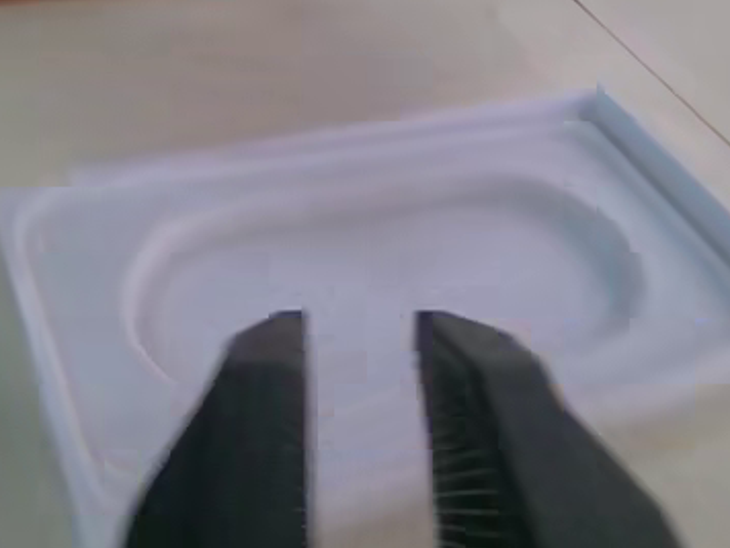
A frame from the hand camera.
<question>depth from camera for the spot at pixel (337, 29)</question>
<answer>29.1 centimetres</answer>
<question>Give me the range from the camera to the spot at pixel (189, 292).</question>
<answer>19.4 centimetres</answer>
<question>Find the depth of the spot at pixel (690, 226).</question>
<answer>25.4 centimetres</answer>
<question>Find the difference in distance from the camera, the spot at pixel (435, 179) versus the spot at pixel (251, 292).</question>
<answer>4.5 centimetres</answer>
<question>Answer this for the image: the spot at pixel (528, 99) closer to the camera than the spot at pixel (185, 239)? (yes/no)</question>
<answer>No</answer>
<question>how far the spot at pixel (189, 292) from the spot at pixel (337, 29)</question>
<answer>13.7 centimetres</answer>
